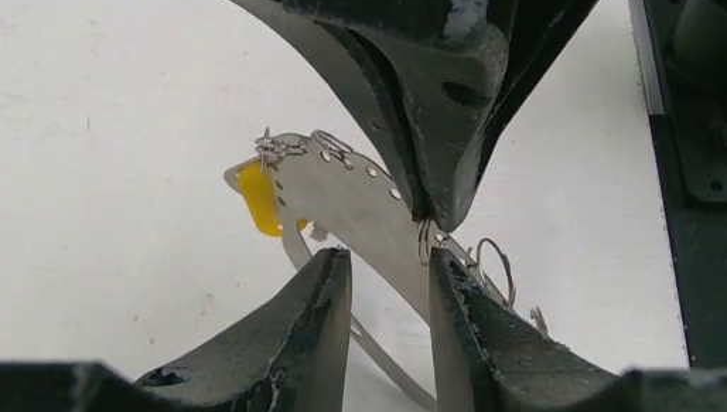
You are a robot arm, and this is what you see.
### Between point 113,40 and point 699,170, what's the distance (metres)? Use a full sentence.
Taking depth into account, point 113,40 and point 699,170 are 0.384 m apart.

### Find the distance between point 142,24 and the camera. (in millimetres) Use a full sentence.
In this image, the depth of point 142,24 is roughly 437 mm.

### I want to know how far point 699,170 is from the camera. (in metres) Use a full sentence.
Point 699,170 lies at roughly 0.316 m from the camera.

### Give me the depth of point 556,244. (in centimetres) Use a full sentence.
The range from the camera to point 556,244 is 31.3 cm.

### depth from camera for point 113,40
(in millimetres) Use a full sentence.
The range from the camera to point 113,40 is 433 mm.

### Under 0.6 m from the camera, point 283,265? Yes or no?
yes

